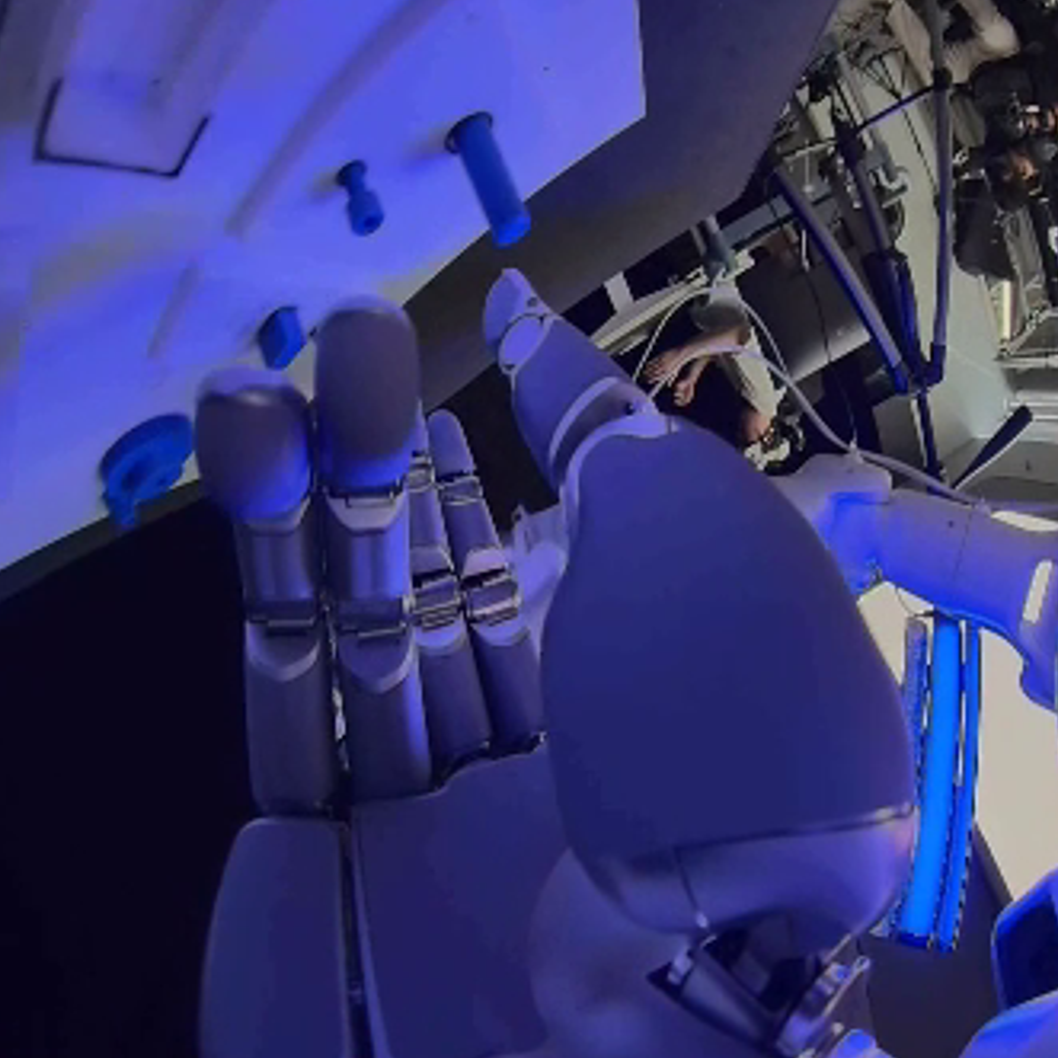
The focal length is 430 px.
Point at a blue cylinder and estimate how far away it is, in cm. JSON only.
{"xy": [471, 139], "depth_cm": 14.2}
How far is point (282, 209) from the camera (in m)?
0.12
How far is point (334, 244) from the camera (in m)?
0.16
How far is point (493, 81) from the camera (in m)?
0.13
